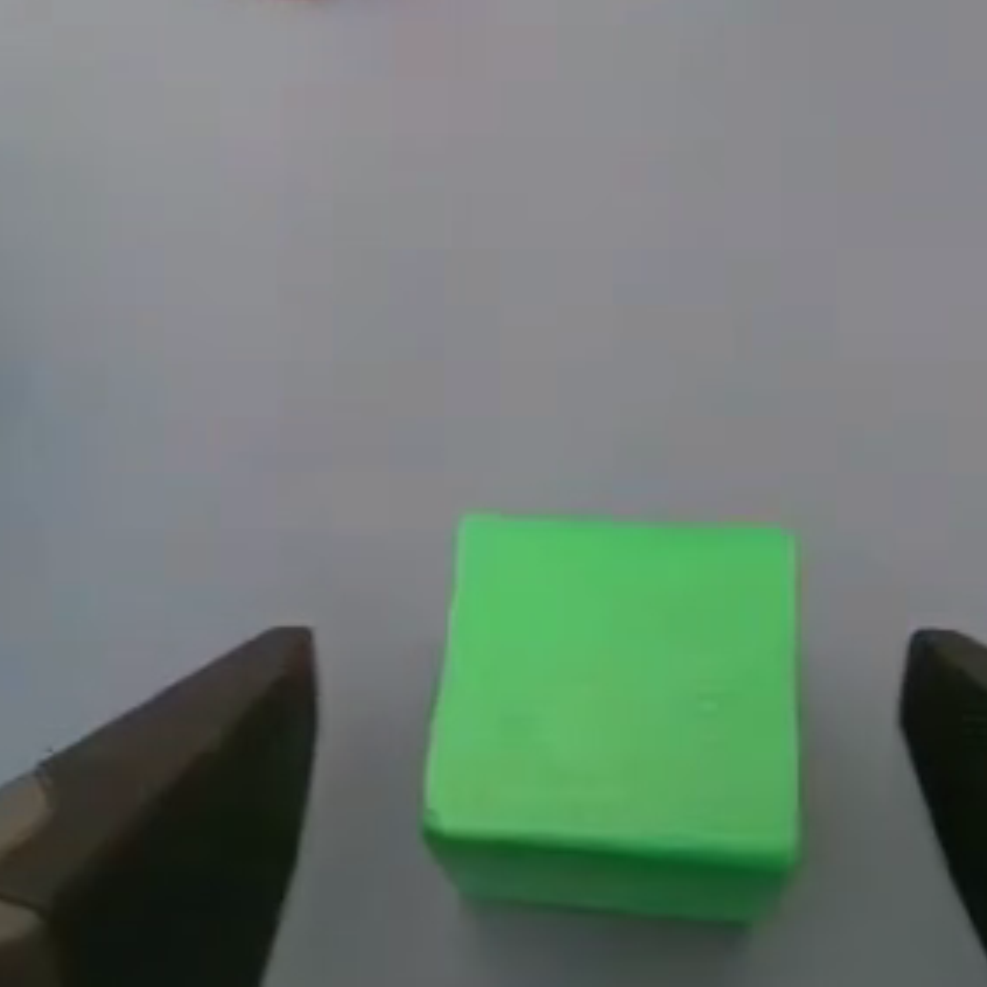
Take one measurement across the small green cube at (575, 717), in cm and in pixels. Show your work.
Real size ~ 3.1 cm
Edge pixels: (435, 712), (795, 726)
Size in pixels = sqrt((795 - 435)**2 + (726 - 712)**2) = 360 px
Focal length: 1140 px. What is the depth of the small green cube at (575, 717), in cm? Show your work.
Distance from the camera = focal length * real size / size in pixels = 1140 * 3.1 / 360 = 9.8 cm
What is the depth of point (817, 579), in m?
0.133
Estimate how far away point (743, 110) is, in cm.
17.1
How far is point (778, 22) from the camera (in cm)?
18.0
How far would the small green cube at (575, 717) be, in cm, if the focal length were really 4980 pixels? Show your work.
Distance from the camera = focal length * real size / size in pixels = 4980 * 3.1 / 360 = 42.9 cm
